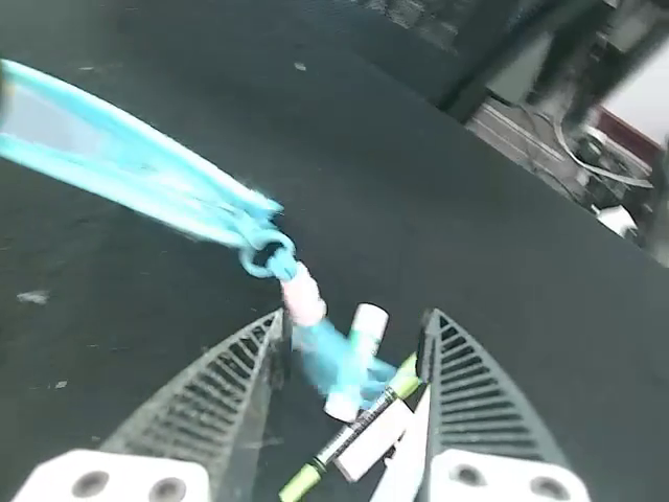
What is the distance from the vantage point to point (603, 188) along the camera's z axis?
1350mm

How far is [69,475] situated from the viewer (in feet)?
0.239

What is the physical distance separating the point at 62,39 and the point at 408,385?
0.400 meters

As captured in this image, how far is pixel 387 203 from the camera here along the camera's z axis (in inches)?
15.81

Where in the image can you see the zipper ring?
[267,254]

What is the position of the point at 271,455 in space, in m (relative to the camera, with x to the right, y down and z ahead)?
(-0.036, 0.133, 0.301)

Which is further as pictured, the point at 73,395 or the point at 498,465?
the point at 73,395

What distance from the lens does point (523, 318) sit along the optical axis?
0.381 metres

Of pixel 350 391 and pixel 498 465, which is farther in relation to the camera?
pixel 350 391

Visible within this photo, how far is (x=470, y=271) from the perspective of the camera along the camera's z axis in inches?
15.36

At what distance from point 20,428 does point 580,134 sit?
5.029ft

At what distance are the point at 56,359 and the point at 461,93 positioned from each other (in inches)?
19.03

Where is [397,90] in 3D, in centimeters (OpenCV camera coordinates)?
(6.7, -15.0, 46.1)

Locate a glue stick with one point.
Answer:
(361, 335)

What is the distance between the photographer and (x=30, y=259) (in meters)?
0.321

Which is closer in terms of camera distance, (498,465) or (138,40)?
(498,465)

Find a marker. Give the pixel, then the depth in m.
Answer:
[340,450], 0.310 m

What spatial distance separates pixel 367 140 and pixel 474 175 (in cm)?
10.3

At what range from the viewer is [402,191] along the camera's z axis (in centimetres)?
41.0

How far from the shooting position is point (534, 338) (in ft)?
1.233
